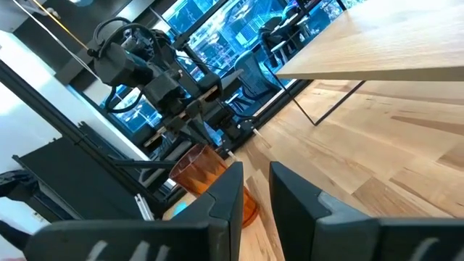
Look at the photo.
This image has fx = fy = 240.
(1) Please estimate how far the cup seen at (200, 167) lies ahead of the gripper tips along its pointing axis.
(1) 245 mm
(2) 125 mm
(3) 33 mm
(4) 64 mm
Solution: (1)
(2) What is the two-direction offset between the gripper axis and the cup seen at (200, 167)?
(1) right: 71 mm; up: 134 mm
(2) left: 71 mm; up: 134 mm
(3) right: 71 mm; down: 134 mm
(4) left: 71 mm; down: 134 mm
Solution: (4)
